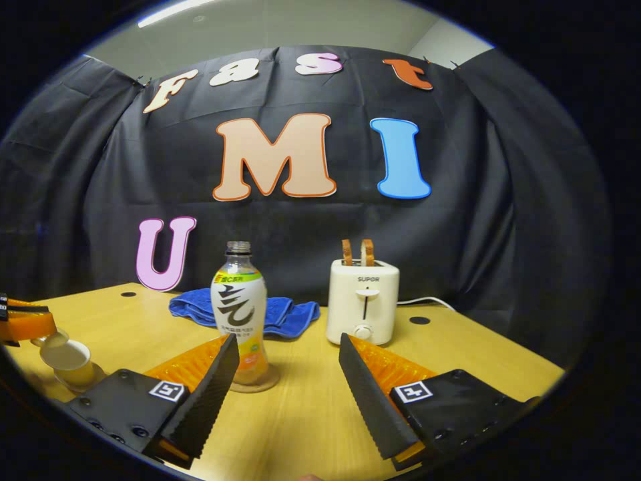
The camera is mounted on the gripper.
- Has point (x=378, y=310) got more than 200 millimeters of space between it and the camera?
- yes
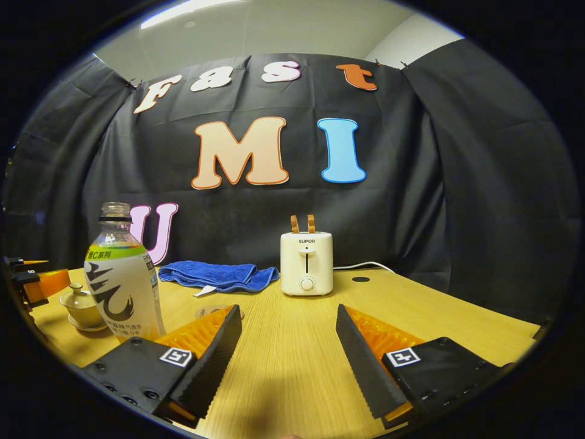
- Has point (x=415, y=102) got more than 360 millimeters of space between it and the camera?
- yes
